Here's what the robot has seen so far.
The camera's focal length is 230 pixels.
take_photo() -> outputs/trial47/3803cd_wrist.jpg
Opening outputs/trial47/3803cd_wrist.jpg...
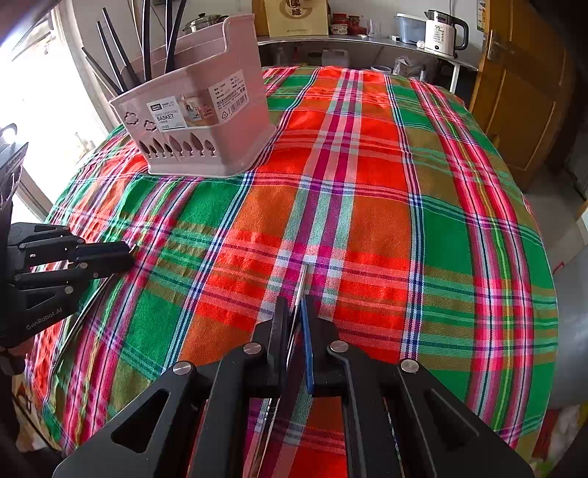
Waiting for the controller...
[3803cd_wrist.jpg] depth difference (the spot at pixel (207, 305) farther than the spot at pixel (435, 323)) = 1 inch.
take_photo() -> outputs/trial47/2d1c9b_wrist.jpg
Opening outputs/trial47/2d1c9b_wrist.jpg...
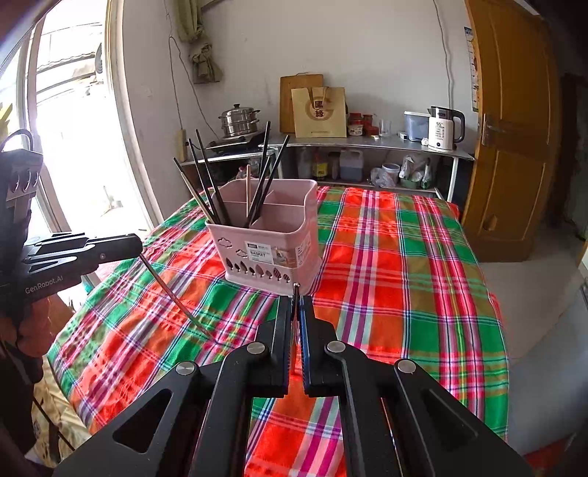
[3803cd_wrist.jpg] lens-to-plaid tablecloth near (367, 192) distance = 6 inches.
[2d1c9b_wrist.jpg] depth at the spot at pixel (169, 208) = 55 inches.
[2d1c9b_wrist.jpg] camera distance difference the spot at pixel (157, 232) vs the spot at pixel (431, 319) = 11 inches.
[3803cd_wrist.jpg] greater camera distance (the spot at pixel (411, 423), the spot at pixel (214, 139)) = The spot at pixel (214, 139).
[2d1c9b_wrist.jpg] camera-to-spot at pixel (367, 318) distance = 11 inches.
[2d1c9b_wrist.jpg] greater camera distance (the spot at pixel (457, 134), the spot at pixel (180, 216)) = The spot at pixel (457, 134).
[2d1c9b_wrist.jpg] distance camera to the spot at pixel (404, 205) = 20 inches.
